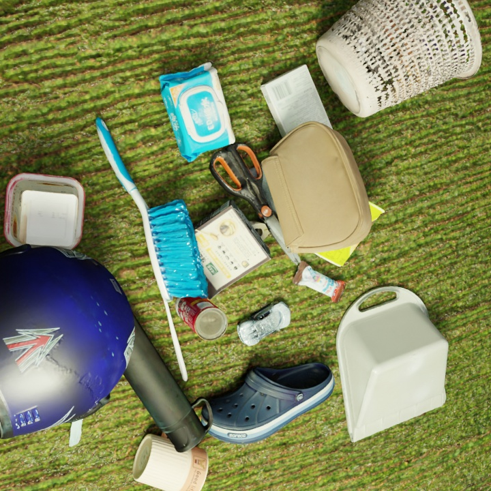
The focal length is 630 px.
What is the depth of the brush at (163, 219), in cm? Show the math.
Edges: (101, 119), (176, 298)
Real span across the view ~ 30.3 cm
Span in the image = sqrt((176 - 101)**2 + (298 - 119)**2) = 194 px
Distance from the camera = focal length * real span / span in the image = 630 * 30.3 / 194 = 98.4 cm
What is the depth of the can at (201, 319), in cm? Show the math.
Edges: (177, 298), (219, 337)
Real span across the view ~ 9.2 cm
Span in the image = sqrt((219 - 177)**2 + (337 - 298)**2) = 57 px
Distance from the camera = focal length * real span / span in the image = 630 * 9.2 / 57 = 101.7 cm
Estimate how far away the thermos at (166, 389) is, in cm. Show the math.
Edges: (134, 328), (203, 437)
Real span across the view ~ 21.1 cm
Span in the image = sqrt((203 - 134)**2 + (437 - 328)**2) = 129 px
Distance from the camera = focal length * real span / span in the image = 630 * 21.1 / 129 = 103.0 cm
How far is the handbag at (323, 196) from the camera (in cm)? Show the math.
Edges: (296, 127), (337, 249)
Real span across the view ~ 20.7 cm
Span in the image = sqrt((337 - 296)**2 + (249 - 127)**2) = 129 px
Distance from the camera = focal length * real span / span in the image = 630 * 20.7 / 129 = 101.1 cm
